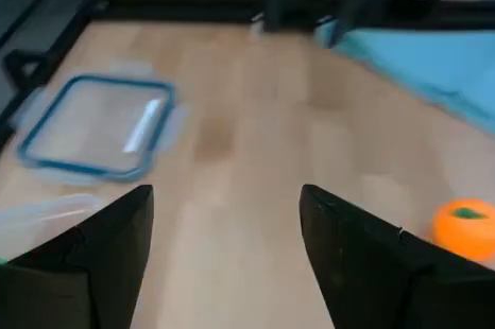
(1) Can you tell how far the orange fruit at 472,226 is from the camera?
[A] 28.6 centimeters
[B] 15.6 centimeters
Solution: [A]
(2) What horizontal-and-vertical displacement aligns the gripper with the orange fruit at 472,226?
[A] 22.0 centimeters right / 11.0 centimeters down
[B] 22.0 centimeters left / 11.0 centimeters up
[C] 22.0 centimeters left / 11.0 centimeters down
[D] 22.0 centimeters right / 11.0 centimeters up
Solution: [A]
